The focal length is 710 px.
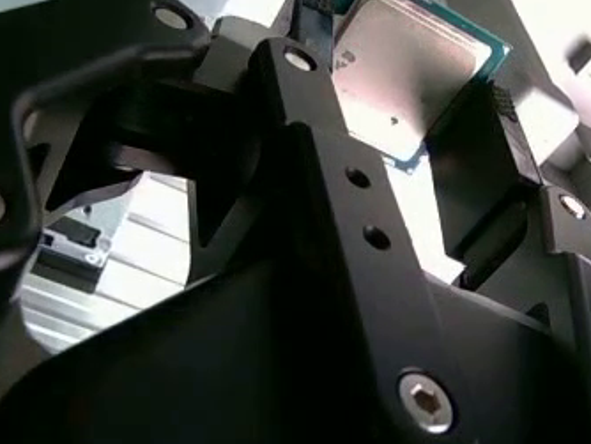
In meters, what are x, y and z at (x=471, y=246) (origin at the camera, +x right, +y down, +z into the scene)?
(0.035, 0.005, 0.137)

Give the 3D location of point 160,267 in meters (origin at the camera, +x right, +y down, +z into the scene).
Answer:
(-0.095, 0.032, 0.506)

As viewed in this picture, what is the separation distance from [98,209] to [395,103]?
13.4 centimetres

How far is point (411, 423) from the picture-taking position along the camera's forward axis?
65 mm

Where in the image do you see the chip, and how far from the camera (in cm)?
(406, 66), 14.8 cm

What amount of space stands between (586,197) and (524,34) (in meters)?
0.161

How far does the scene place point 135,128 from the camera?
11.0 cm

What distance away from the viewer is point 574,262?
104 mm

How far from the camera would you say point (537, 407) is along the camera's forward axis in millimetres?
85

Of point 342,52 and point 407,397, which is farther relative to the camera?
point 342,52

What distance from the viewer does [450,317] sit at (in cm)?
9.0

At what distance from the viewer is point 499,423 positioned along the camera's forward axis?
80 millimetres

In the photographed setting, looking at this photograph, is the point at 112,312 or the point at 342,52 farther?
the point at 112,312

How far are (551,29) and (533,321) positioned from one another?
1.040 feet

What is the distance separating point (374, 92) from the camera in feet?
0.499

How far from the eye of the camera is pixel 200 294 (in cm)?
7.7

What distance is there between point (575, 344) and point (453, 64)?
0.076 meters

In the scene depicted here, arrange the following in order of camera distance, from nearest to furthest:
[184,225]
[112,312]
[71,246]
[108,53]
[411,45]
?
[108,53], [411,45], [71,246], [184,225], [112,312]
